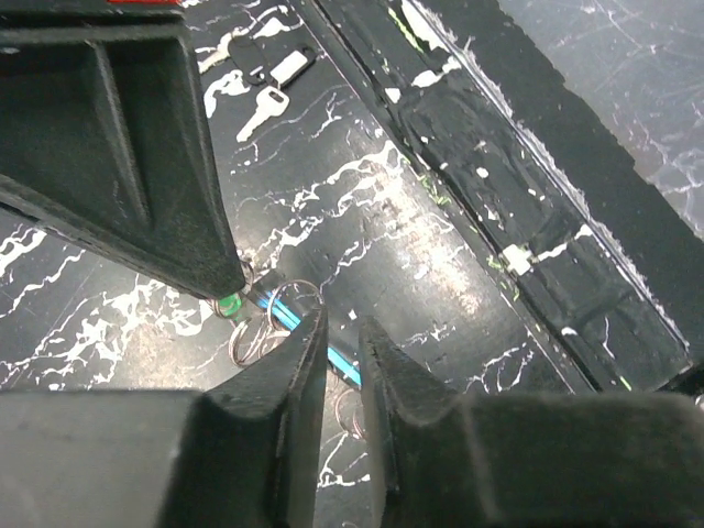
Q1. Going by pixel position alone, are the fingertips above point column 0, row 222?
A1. no

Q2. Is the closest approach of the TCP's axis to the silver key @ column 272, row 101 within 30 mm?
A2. no

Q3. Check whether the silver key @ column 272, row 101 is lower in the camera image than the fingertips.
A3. no

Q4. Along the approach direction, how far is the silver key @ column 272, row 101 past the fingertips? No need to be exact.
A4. roughly 244 mm

